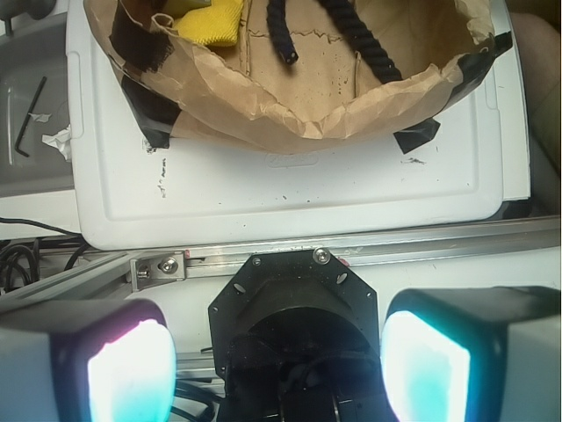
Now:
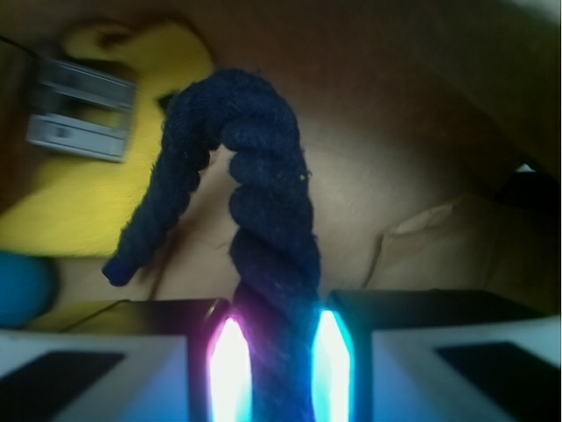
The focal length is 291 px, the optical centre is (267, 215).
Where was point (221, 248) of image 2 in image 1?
[308, 46]
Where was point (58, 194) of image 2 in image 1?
[230, 28]
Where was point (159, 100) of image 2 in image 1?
out of view
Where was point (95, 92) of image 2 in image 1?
out of view
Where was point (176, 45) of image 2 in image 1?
out of view
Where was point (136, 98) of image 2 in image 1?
out of view
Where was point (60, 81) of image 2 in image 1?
out of view
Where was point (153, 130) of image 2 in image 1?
out of view
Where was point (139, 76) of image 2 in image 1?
out of view
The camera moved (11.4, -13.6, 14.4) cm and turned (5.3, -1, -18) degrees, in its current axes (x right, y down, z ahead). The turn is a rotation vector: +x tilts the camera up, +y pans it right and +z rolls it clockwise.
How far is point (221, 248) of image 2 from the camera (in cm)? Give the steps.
Match in image 1: (308, 46)
Lens distortion: small
Corrected for the turn = (308, 46) rotated by (-5.3, 1, 18) degrees = (355, 100)
Shift in y = 100 - 248 = -148 px
Pixels from centre = 100 - 215 = -115 px
Depth = (focal length * move down - pixels from centre * move ahead) / shift = (291 * (-13.6) - (-115) * 14.4) / (-148) = (-3957.6 - (-1656)) / (-148) = -2301.6 / (-148) = 15.6 cm
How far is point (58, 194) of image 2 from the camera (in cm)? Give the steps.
Match in image 1: (230, 28)
Lens distortion: too large to triangulate
Depth ≈ 12.5 cm
